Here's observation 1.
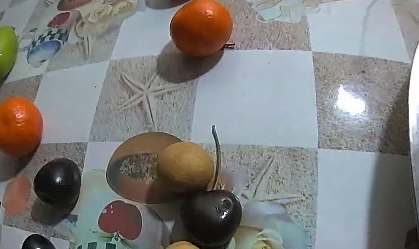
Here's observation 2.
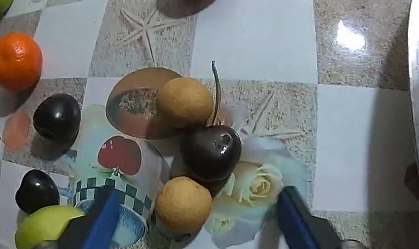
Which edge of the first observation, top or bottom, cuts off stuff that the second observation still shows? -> Bottom
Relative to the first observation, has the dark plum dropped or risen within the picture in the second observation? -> Risen
